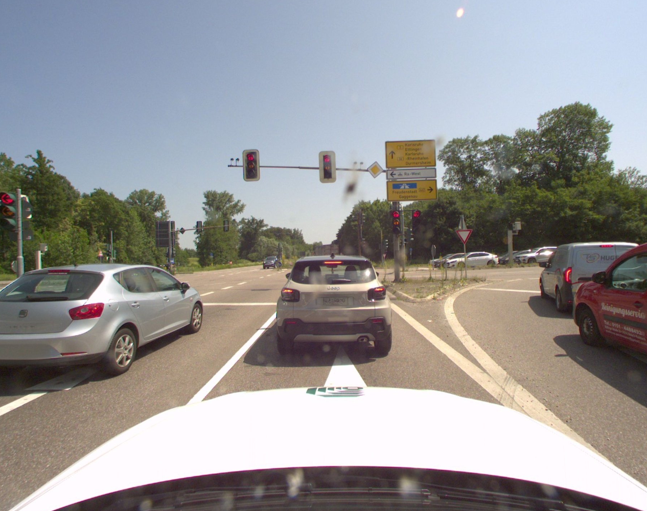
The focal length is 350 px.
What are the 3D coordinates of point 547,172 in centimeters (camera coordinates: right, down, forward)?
(4017, -1457, 6146)

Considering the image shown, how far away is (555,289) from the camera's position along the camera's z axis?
9329mm

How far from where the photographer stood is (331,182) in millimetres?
16732

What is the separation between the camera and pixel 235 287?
713 inches

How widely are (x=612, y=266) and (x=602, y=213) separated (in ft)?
164

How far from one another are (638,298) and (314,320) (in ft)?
14.0

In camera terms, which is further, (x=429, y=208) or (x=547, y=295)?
(x=429, y=208)

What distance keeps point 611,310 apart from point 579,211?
47899mm

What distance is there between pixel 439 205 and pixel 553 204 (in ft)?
50.6

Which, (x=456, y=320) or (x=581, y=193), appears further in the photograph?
(x=581, y=193)

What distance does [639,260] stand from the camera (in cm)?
477

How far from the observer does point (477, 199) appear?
57.4 metres

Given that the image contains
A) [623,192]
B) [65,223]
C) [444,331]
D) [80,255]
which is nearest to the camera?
[444,331]

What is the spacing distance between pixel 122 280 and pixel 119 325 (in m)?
0.63

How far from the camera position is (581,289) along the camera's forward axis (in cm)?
592

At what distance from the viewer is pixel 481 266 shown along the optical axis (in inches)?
1119

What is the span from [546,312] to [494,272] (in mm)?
15745

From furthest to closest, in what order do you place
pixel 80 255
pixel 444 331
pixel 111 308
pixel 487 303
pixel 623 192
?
pixel 80 255
pixel 623 192
pixel 487 303
pixel 444 331
pixel 111 308

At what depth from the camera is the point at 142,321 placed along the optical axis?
16.5 ft

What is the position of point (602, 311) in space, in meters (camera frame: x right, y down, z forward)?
(4.31, 0.85, 5.30)

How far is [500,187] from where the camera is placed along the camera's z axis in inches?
2630

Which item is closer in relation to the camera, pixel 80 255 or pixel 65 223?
pixel 80 255

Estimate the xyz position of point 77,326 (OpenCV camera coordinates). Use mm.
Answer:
(-2877, 824, 4146)
